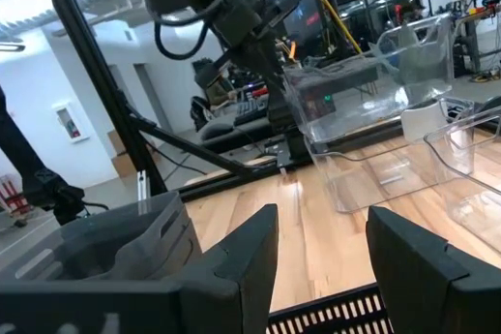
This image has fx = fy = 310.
[request] How far should the fingers shift up or down, in the wrist frame, to be in line with the black basket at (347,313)?
[A] up by 156 mm [B] down by 156 mm
[reply] B
[request] how far forward must the claw go to be level with the black basket
[A] 191 mm [B] 347 mm [C] 58 mm [D] 105 mm
[reply] D
[request] Lateral shift needed to align the end effector with the black basket?
[A] left by 32 mm [B] right by 32 mm
[reply] B
